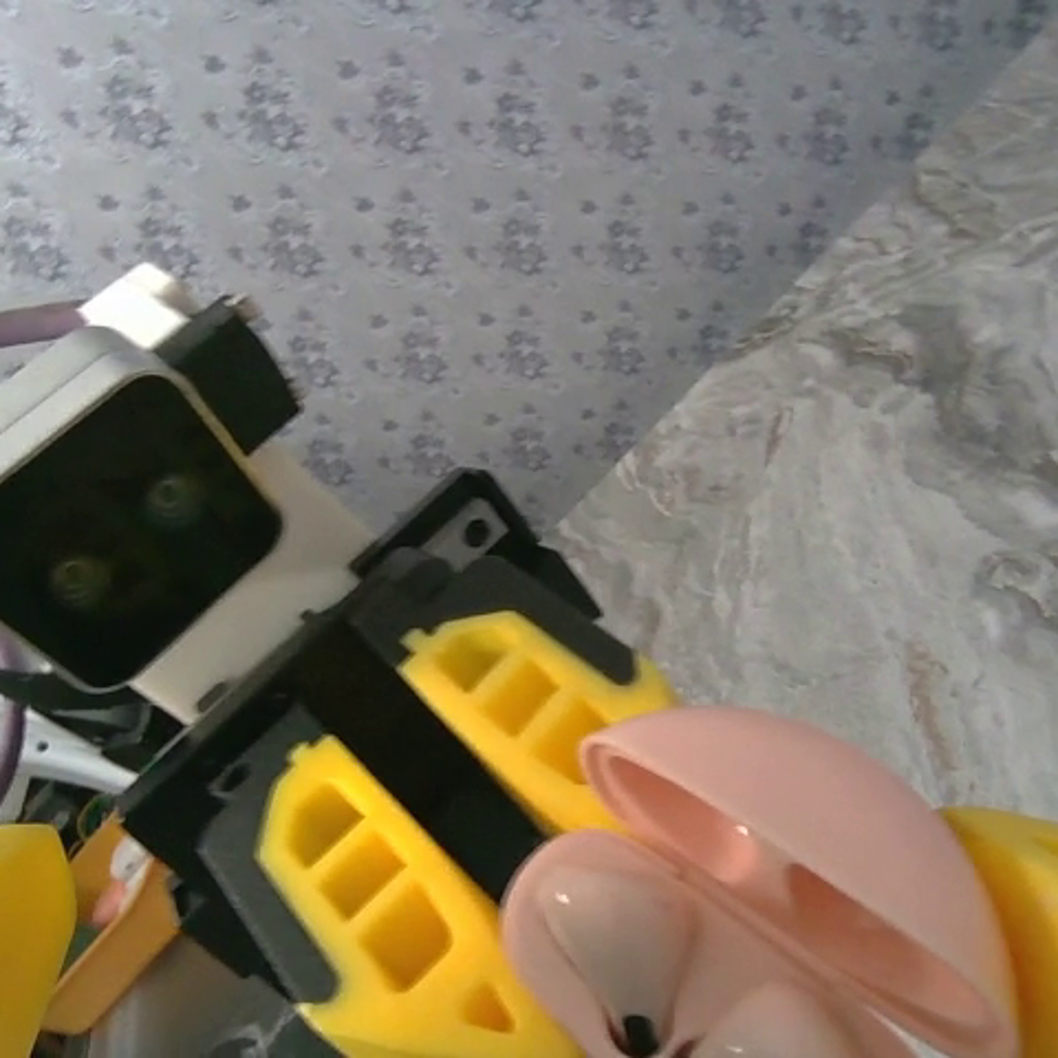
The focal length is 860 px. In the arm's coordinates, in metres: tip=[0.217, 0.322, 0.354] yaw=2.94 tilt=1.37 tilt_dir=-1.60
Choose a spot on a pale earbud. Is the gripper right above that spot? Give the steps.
Pale earbud: pixel (624, 926)
Where the gripper would land: (544, 883)
Offset right in the image ≈ 0.008 m
Offset up in the image ≈ -0.006 m
Image right, in the arm's axes = (cos(yaw), sin(yaw)) = (cos(2.94), sin(2.94)) = (-0.980, 0.200)
Image up, in the arm's axes = (-sin(yaw), cos(yaw)) = (-0.200, -0.980)
Move = offset right · image right + offset up · image up = 0.008 · (-0.980, 0.200) + (-0.006) · (-0.200, -0.980) = (-0.007, 0.007) m
Target = tip + move = (0.217, 0.322) + (-0.007, 0.007) = (0.210, 0.329) m
Distance to move = √((-0.007)² + 0.007²) = 0.010 m
Lined up (within 0.02 m)? 0.010 < 0.02, so yes
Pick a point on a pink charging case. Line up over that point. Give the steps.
Pink charging case: pixel (840, 902)
Where the gripper would land: (544, 883)
Offset right in the image ≈ 0.029 m
Offset up in the image ≈ -0.008 m
Image right, in the arm's axes = (cos(yaw), sin(yaw)) = (cos(2.94), sin(2.94)) = (-0.980, 0.200)
Image up, in the arm's axes = (-sin(yaw), cos(yaw)) = (-0.200, -0.980)
Move = offset right · image right + offset up · image up = 0.029 · (-0.980, 0.200) + (-0.008) · (-0.200, -0.980) = (-0.027, 0.014) m
Target = tip + move = (0.217, 0.322) + (-0.027, 0.014) = (0.190, 0.336) m
Distance to move = √((-0.027)² + 0.014²) = 0.030 m
Lined up before moving (within 0.02 m)? 0.030 ≥ 0.02, so no
